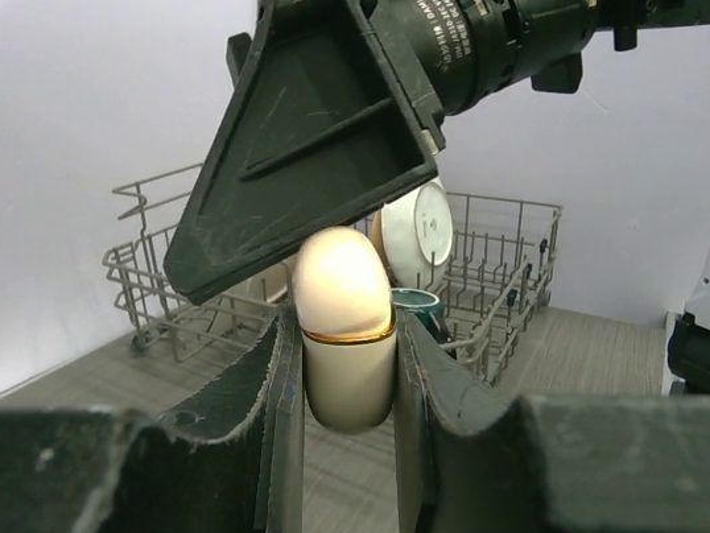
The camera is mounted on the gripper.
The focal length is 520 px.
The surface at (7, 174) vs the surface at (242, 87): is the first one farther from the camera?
yep
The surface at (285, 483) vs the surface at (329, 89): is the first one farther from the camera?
nope
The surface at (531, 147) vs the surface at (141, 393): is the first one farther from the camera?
yep
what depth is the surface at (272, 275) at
It's 0.704 m away.
